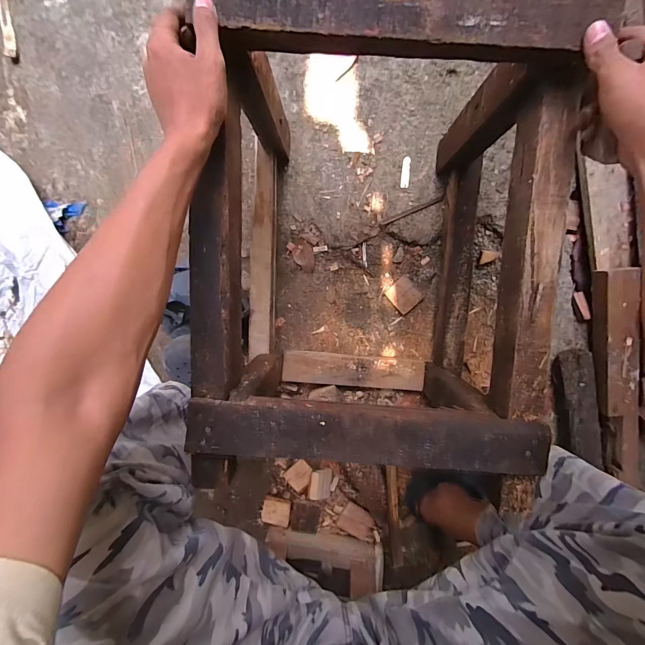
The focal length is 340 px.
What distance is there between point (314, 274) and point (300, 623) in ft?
1.865

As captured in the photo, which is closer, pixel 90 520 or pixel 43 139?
pixel 90 520

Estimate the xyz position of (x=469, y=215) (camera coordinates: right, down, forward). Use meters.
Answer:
(0.267, -0.194, 0.613)

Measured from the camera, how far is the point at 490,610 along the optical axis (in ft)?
1.205

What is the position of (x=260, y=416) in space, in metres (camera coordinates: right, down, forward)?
(-0.070, 0.106, 0.382)

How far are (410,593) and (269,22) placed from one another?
0.683 meters

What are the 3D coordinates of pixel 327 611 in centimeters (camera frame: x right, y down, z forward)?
(0.7, 38.2, 44.7)

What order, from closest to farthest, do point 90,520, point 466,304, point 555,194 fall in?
point 90,520 → point 555,194 → point 466,304

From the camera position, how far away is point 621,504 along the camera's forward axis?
385mm

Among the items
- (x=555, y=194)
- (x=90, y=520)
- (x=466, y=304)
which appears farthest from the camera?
(x=466, y=304)

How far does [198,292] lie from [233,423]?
15.5cm

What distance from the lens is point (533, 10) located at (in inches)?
12.28

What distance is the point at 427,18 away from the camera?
31.4cm

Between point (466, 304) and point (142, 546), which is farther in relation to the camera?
point (466, 304)

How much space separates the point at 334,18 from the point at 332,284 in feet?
1.509

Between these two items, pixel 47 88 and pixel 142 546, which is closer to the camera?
pixel 142 546

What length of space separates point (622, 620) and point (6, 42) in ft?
4.096

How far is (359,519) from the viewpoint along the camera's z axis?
76.5 centimetres

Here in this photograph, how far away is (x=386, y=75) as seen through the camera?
2.139 ft

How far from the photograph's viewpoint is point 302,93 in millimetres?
663

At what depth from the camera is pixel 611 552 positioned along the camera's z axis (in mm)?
311

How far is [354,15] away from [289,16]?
62 millimetres

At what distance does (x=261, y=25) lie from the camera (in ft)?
1.050
